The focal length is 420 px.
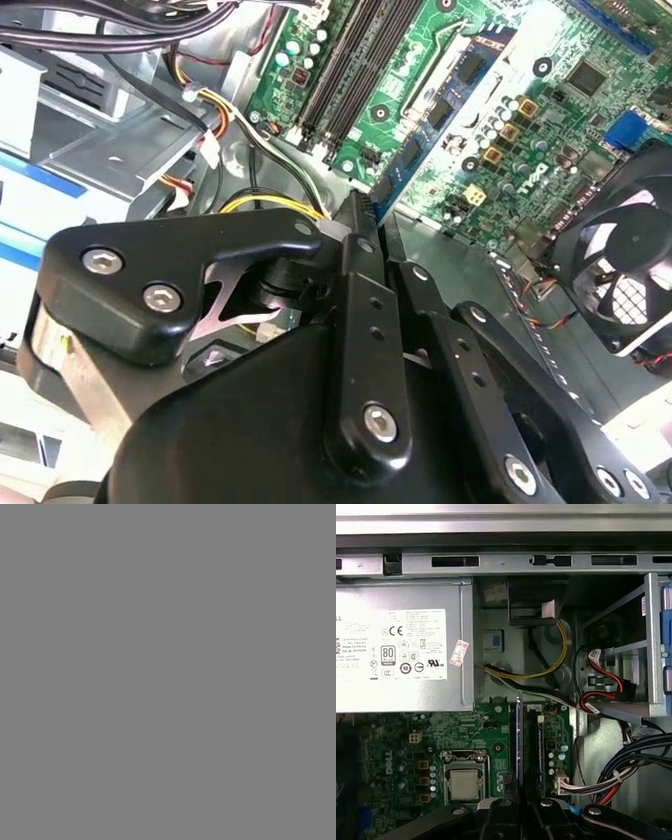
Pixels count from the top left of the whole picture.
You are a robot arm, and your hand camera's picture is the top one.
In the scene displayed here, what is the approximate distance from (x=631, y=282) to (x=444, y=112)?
0.479ft

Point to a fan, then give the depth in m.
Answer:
(630, 272), 0.213 m

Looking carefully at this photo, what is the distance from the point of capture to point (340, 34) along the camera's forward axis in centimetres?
25.0

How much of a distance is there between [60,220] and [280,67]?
0.553ft

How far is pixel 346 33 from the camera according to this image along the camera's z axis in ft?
0.82

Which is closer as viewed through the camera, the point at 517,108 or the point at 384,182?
the point at 384,182

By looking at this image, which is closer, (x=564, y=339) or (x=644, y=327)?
(x=644, y=327)

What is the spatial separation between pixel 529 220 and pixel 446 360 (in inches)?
10.45

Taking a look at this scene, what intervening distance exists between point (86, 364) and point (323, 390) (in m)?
0.04

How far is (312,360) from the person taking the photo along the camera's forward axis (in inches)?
3.22

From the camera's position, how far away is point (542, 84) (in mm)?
268

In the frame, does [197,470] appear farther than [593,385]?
No

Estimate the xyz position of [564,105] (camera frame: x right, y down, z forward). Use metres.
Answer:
(0.153, -0.096, 0.274)

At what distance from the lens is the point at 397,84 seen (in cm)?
26.9

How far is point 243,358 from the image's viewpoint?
7.6 centimetres

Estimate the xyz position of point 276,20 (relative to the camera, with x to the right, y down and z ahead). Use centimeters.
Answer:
(-3.6, -14.3, 26.0)

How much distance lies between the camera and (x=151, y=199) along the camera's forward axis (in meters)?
0.24

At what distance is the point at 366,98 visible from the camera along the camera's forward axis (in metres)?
0.27
